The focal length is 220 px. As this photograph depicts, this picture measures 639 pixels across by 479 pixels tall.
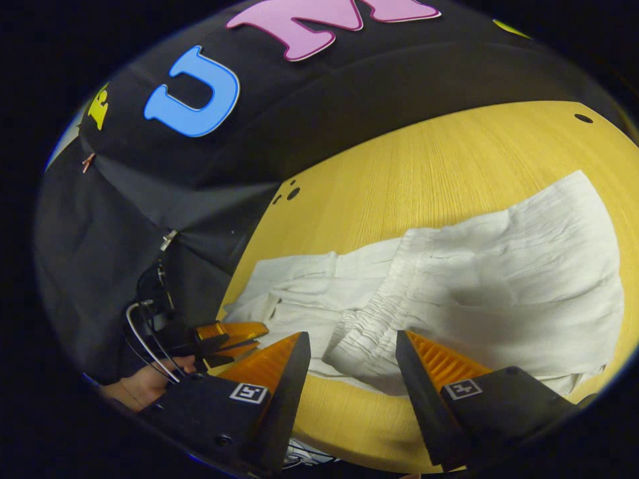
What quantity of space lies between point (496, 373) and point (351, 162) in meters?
0.547

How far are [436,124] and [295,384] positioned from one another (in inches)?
23.03

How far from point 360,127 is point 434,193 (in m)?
0.315

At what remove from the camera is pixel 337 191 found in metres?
0.468

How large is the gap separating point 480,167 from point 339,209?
0.922ft

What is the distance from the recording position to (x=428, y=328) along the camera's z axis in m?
0.160

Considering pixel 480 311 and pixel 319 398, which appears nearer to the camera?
pixel 480 311

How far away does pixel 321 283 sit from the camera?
0.954 ft

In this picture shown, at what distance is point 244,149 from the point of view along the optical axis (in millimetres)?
552

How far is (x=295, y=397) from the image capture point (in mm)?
81

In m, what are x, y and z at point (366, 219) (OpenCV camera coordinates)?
(0.078, -0.039, 0.349)

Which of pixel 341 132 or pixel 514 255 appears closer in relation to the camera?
pixel 514 255

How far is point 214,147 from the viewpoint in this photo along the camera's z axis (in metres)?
0.531

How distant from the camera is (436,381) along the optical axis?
0.067m

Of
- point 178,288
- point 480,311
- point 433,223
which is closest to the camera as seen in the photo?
point 480,311

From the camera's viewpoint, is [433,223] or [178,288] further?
[178,288]

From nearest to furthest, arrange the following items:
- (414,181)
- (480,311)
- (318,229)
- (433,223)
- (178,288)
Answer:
1. (480,311)
2. (433,223)
3. (414,181)
4. (318,229)
5. (178,288)

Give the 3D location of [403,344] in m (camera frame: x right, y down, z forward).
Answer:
(0.054, 0.079, 0.118)

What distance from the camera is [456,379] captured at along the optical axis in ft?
0.208

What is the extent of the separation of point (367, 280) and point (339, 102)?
1.439ft

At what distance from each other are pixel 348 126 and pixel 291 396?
574 millimetres

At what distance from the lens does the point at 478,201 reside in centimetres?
22.1

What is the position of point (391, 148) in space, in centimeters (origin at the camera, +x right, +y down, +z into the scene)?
(16.5, -24.7, 44.3)
